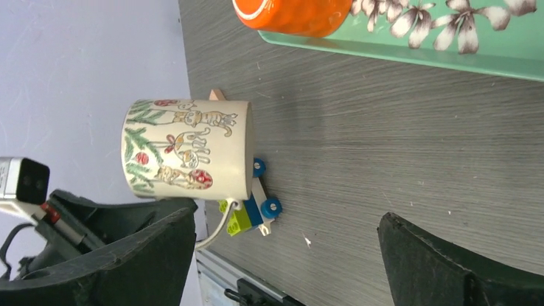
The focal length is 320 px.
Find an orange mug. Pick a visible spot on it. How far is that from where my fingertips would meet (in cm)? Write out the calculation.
Where the fingertips would meet: pixel (285, 219), depth ≈ 14.9 cm
Orange mug: pixel (301, 18), depth ≈ 28.2 cm
Ahead = object depth - fingertip depth = 28.2 - 14.9 = 13.3 cm
Right of the fingertips ≈ 1.1 cm
Down from the fingertips ≈ -16.2 cm
Straight-line distance = √(ahead² + right² + down²) = √(13.3² + 1.1² + (-16.2)²) = 21.0 cm
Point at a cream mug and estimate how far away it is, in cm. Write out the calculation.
Pixel: (189, 139)
Edges: (185, 196), (189, 100)
Size in the image = √((189 - 185)² + (196 - 100)²) = 96 px
Actual size ≈ 9.1 cm
Depth = focal length × actual size / size in the image = 320 × 9.1 / 96 = 30.3 cm
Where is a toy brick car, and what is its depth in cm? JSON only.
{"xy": [256, 215], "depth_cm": 44.1}
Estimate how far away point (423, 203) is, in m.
0.281
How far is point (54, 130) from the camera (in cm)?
56.0
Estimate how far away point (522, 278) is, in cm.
7.2
